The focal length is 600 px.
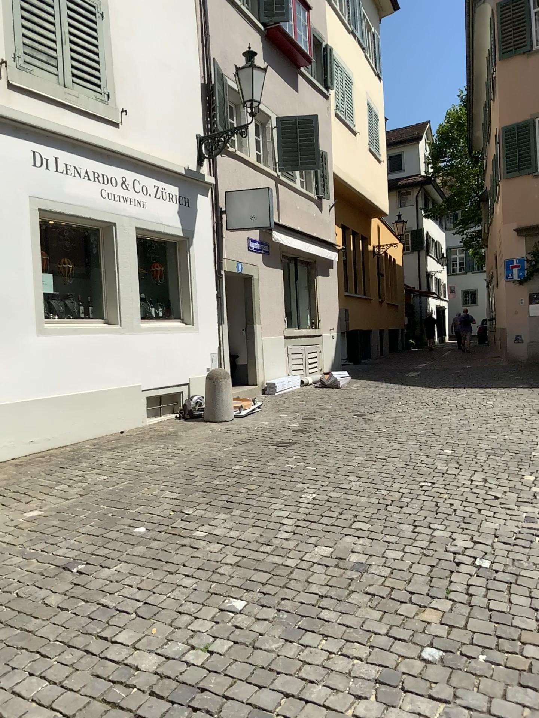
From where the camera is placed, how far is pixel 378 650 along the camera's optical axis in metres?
2.50

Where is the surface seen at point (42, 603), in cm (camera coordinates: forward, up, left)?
(299, -123, 114)

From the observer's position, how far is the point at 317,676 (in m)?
2.35

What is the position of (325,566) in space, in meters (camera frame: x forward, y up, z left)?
(3.32, -1.16, -0.31)

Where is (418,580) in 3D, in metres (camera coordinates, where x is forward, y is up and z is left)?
(3.12, -1.17, -0.77)

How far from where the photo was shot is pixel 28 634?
2707 mm

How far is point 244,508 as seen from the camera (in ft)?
14.6

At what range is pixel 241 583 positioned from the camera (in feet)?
10.3

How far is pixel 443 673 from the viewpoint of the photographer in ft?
7.73

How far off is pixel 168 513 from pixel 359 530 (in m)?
1.41

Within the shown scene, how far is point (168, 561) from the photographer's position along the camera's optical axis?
136 inches

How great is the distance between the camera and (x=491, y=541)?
3635 mm

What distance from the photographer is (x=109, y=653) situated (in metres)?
2.52

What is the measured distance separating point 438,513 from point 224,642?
81.3 inches
